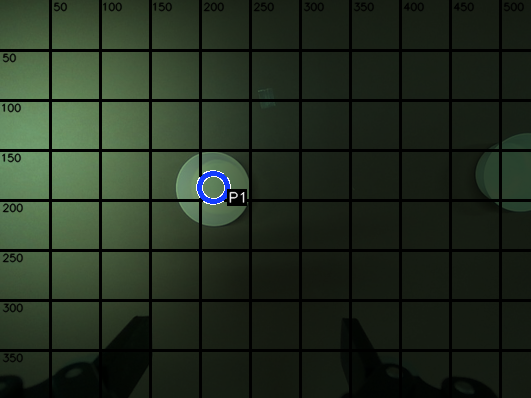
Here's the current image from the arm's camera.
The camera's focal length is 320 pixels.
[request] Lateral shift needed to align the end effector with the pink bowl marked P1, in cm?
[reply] 8.4 cm left.
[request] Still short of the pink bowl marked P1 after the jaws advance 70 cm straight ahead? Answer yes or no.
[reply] No.
